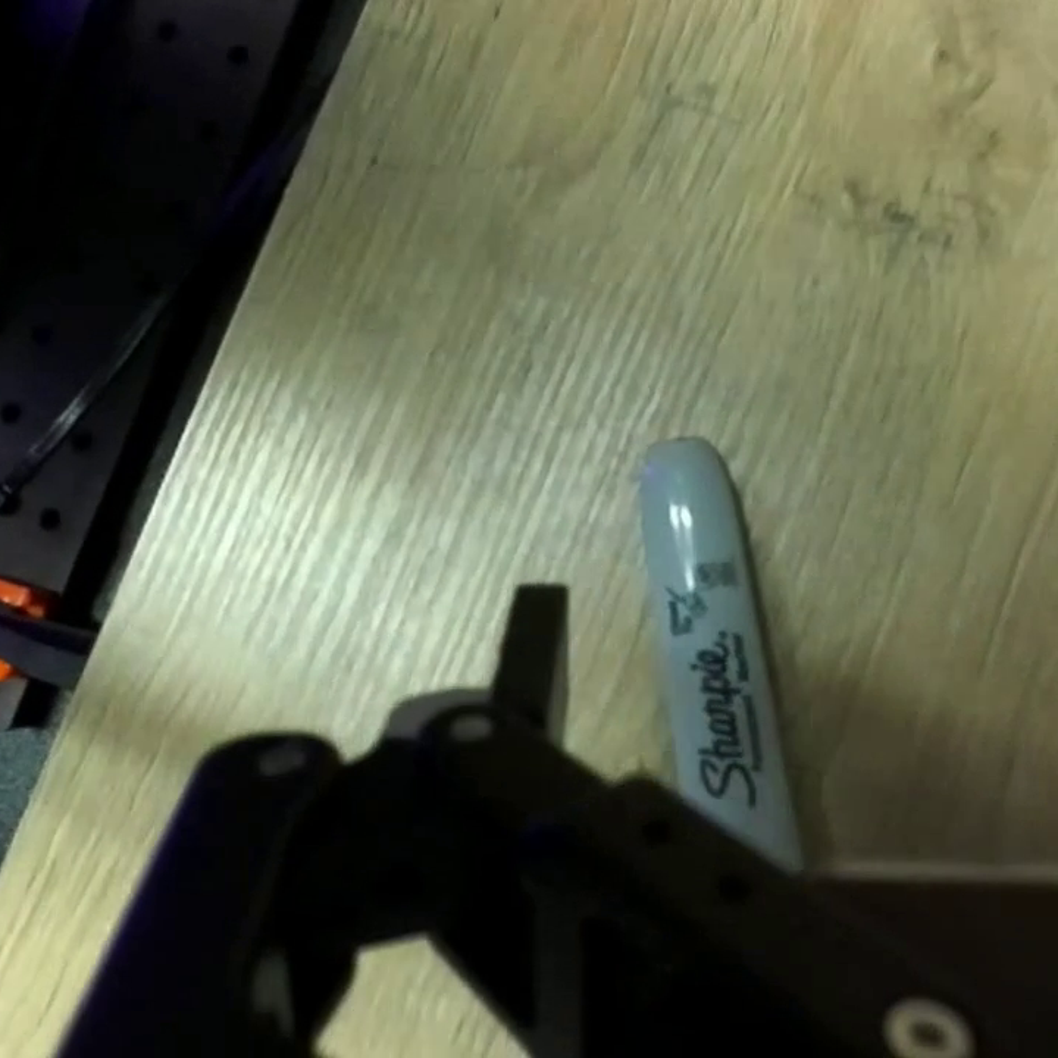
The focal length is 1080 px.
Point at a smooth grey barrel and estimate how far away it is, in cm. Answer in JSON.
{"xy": [722, 661], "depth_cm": 21.1}
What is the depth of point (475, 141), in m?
0.240
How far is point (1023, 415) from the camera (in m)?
0.222
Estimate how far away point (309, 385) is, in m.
0.239
